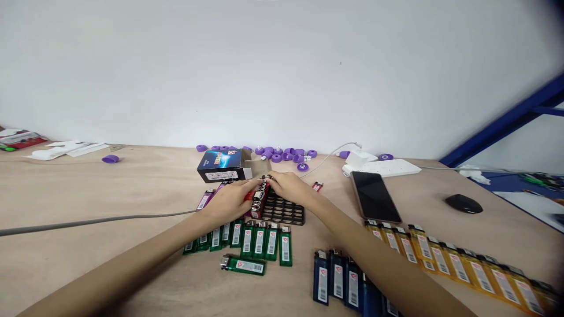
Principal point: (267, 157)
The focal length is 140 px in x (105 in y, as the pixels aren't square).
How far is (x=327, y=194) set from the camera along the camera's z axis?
1.253ft

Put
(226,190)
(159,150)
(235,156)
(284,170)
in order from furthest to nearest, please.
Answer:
(159,150)
(284,170)
(235,156)
(226,190)

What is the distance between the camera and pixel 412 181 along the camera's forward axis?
0.422 m

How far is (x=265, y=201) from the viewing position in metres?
0.356

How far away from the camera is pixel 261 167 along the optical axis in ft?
1.595

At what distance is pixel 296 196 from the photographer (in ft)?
0.908

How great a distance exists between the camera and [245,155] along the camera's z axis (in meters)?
0.501

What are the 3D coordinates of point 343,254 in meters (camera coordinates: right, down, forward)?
(0.139, 0.234, 0.248)

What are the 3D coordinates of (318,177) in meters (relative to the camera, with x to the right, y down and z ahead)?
(0.166, 0.086, 0.442)

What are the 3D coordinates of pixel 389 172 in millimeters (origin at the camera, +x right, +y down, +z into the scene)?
(384, 65, 428)

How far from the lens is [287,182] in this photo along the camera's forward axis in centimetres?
29.7

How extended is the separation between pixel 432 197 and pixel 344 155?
0.862 ft

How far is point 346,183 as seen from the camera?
419 mm

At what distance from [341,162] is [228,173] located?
412 mm

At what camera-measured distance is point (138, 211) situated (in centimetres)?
34.5

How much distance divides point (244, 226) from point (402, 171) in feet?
1.719

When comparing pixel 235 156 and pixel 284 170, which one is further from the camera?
pixel 284 170

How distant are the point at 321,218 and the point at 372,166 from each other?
1.127ft

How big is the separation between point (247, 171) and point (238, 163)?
39 millimetres

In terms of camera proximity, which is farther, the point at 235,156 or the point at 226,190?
the point at 235,156

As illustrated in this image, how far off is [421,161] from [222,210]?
2.476 feet

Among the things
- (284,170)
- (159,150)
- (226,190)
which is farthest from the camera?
(159,150)
